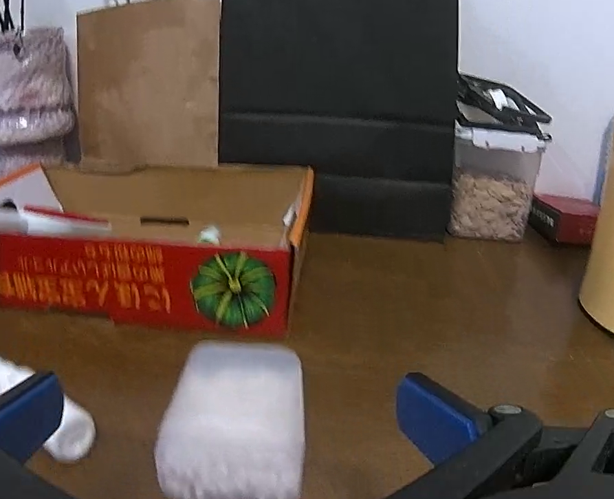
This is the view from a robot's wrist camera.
Give me the direct distance from the spot at (x=506, y=197) to the spot at (x=172, y=282). A rough figure will do. Reply in plain English. The real-world distance between the spot at (x=506, y=197) and the spot at (x=172, y=282) is approximately 15 inches.
Give me the direct distance from the spot at (x=562, y=211) to the spot at (x=604, y=153). A rough figure will do. Reply in plain English. The real-world distance between the spot at (x=562, y=211) and the spot at (x=604, y=153) is approximately 6 inches.
Give me the direct distance from the spot at (x=73, y=275) to the spot at (x=509, y=183). A rough figure will do. Reply in plain English. The real-world distance between the spot at (x=73, y=275) and the spot at (x=509, y=183) is approximately 18 inches.
By what amount is the spot at (x=604, y=153) deeper than the spot at (x=49, y=272)? A rough figure will do. Reply in plain English. In this image, the spot at (x=604, y=153) is behind the spot at (x=49, y=272) by roughly 10 inches.
Give the depth of the spot at (x=562, y=211) relative to the camera. A rough figure will do. Reply in plain English. From the lens, the spot at (x=562, y=211) is about 21 inches away.
Which of these is closer to the viewer: the spot at (x=506, y=197) or the spot at (x=172, y=282)? Reply in plain English. The spot at (x=506, y=197) and the spot at (x=172, y=282) differ in depth, and the closer of them is the spot at (x=172, y=282).
How far from the camera would you say the spot at (x=509, y=183) is? A rough figure will do. Reply in plain English. The distance from the camera to the spot at (x=509, y=183) is 21 inches.
Estimate depth: the spot at (x=73, y=275). A rough figure will do. Reply in plain English. The distance between the lens and the spot at (x=73, y=275) is 14 inches.
